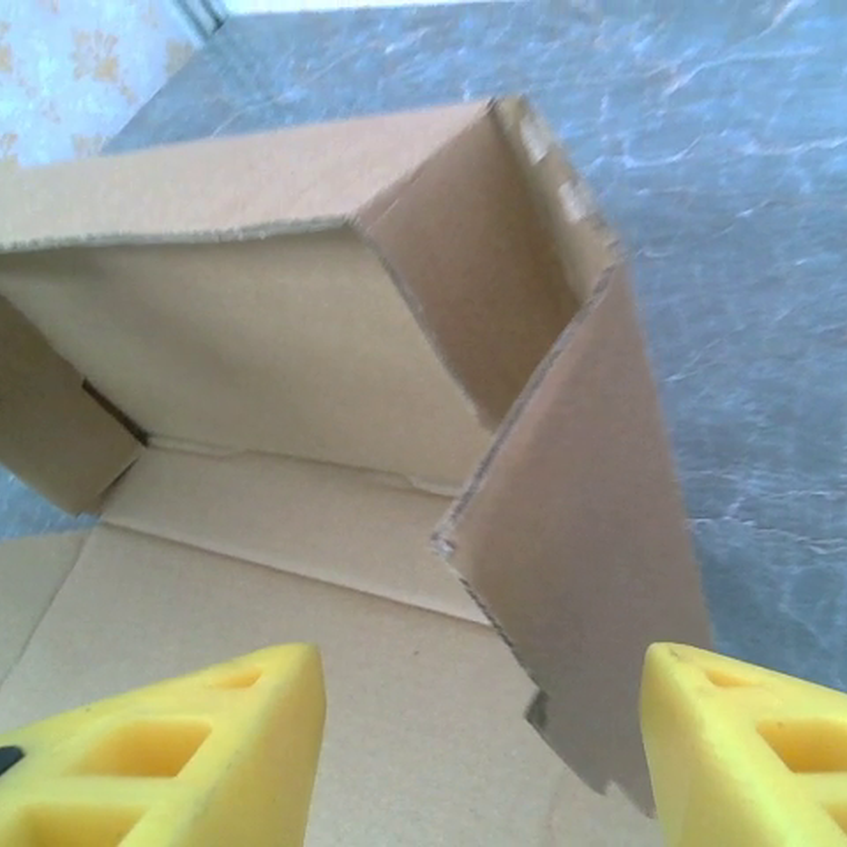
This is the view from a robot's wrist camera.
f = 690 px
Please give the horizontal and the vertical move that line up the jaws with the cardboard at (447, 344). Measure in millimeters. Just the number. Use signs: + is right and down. (-6, -29)
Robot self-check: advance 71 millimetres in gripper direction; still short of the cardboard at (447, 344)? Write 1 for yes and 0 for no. 0
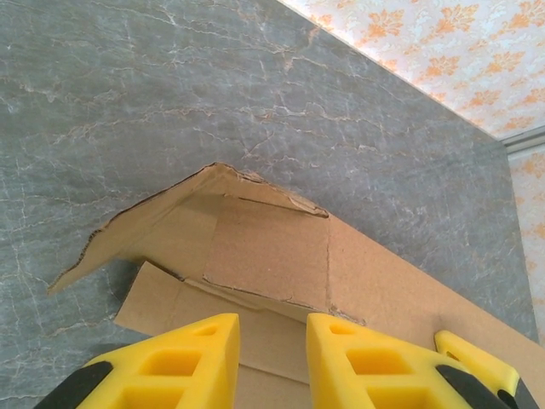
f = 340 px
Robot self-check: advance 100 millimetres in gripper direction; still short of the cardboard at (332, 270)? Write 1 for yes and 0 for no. 0
